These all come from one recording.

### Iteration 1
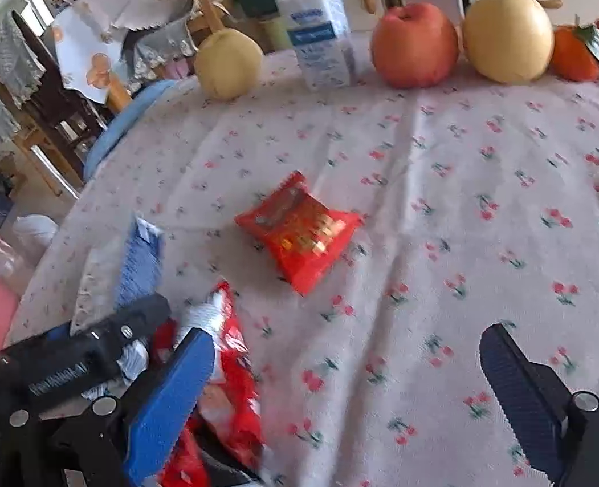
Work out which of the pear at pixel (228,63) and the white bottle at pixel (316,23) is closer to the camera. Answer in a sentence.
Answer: It's the white bottle.
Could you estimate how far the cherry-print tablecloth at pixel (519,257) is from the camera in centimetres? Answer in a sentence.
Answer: It's roughly 15.2 cm from the lens.
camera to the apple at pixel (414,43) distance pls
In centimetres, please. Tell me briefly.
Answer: 22.5 cm.

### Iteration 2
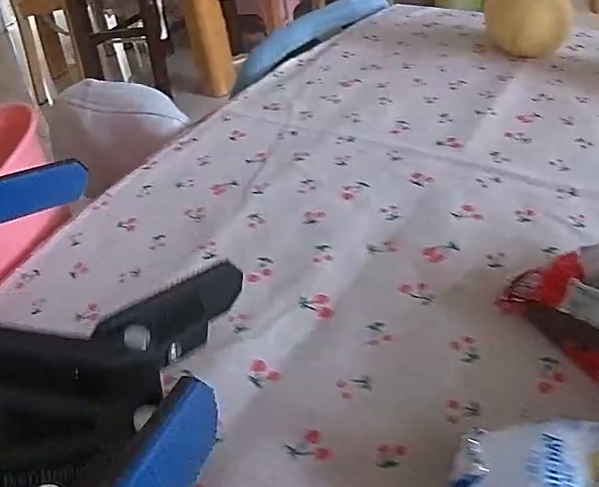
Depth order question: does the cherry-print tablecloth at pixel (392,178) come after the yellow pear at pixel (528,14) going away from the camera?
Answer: no
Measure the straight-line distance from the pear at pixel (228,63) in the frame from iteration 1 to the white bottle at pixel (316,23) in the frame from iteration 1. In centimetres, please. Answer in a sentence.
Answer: It comes to 11.7 cm.
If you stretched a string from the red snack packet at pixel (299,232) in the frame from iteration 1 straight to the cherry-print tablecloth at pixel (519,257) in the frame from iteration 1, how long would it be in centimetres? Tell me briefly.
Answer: Straight line: 11.7 cm.
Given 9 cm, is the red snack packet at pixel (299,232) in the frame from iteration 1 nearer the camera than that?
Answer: no
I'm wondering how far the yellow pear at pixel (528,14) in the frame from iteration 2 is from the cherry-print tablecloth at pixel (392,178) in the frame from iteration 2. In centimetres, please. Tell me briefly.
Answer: Best guess: 21.0 cm.
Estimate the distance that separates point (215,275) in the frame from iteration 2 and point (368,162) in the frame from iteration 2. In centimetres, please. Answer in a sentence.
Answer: I'd say 20.1 cm.
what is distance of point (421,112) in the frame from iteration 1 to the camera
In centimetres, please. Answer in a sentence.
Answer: Its depth is about 24.3 cm.
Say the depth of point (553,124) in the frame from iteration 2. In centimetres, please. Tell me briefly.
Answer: 33.9 cm.
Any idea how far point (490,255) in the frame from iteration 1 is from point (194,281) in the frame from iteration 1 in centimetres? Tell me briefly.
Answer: Approximately 18.1 cm.
